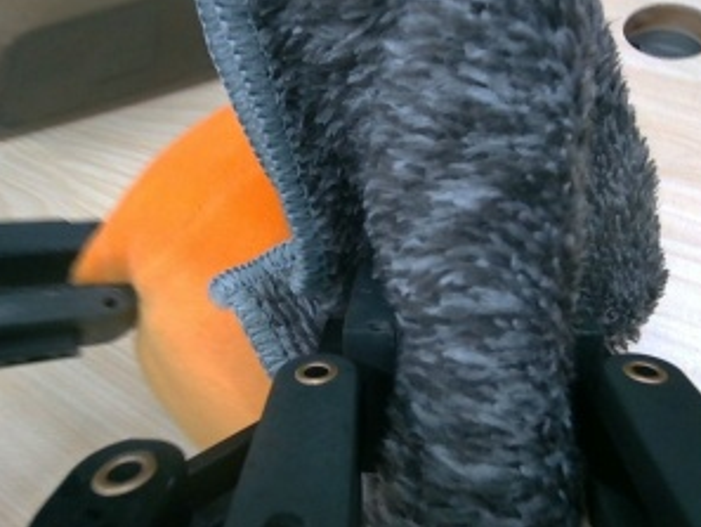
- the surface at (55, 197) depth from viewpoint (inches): 12
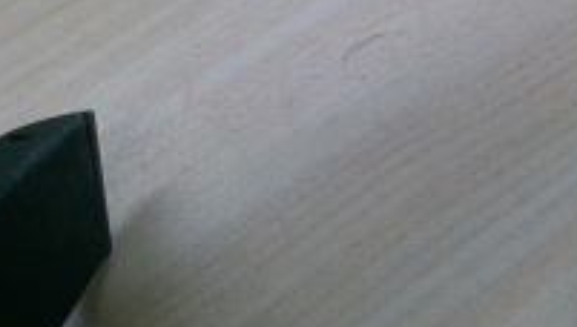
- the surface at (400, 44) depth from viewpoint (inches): 4
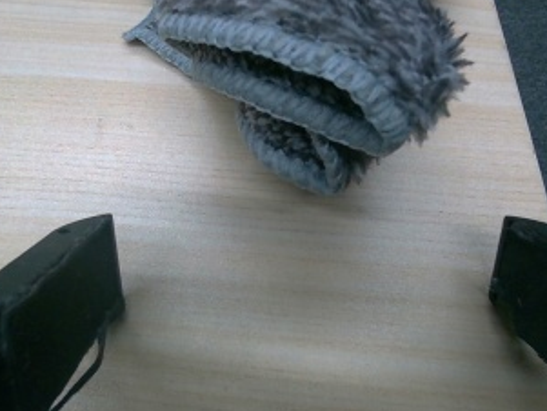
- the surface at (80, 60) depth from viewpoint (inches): 5
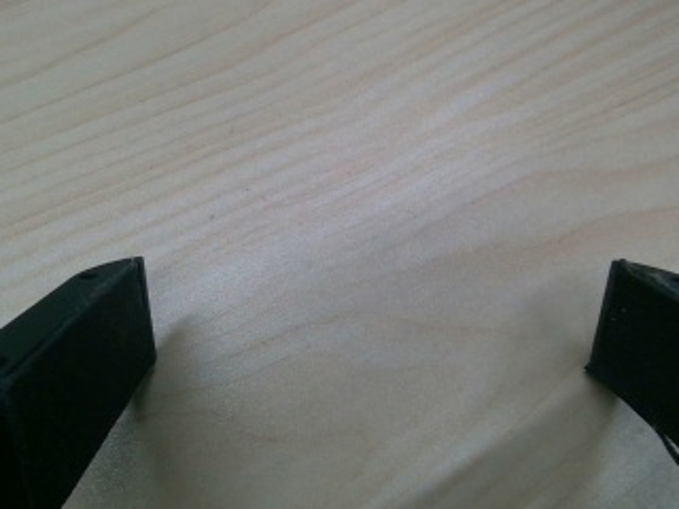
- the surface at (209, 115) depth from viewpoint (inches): 5
